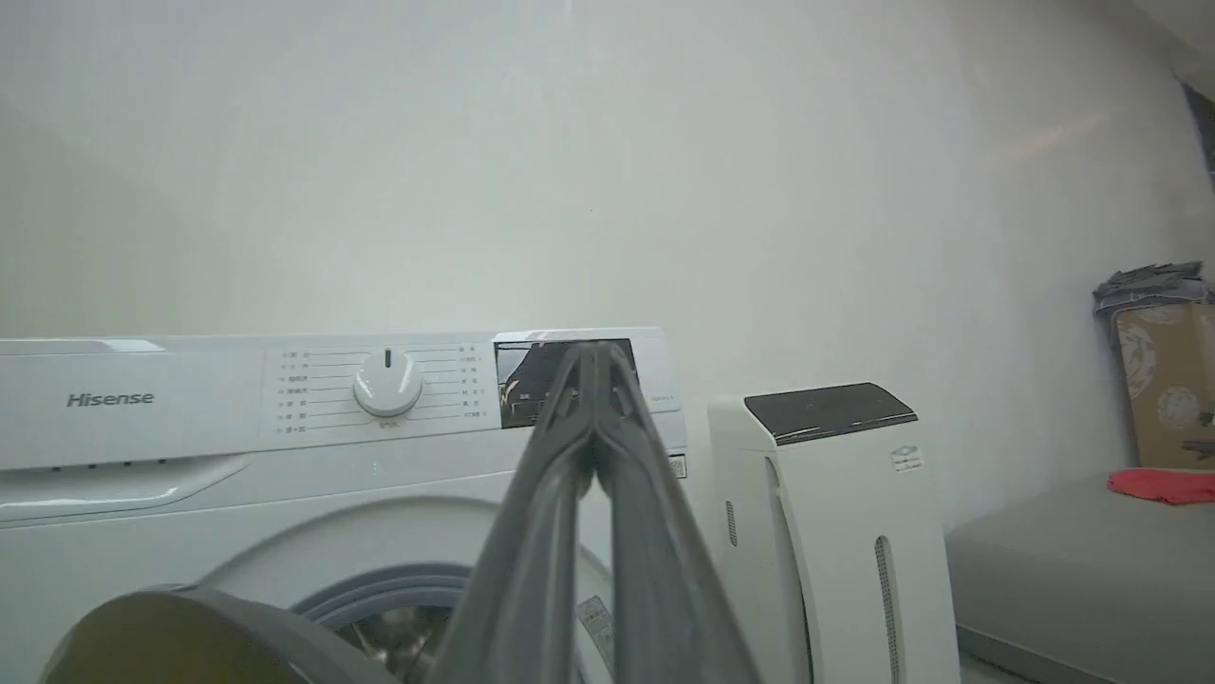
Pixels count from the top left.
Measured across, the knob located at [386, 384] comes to 5.9 centimeters.
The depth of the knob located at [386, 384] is 40.6 centimeters.
